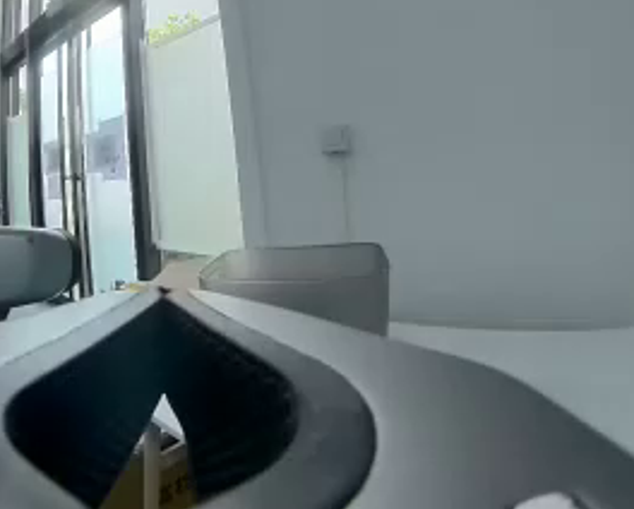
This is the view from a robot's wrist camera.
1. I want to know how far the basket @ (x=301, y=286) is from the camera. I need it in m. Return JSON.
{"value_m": 0.71}
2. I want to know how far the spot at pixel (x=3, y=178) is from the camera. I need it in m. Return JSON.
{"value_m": 3.07}
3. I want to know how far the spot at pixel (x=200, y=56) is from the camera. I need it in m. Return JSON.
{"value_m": 1.66}
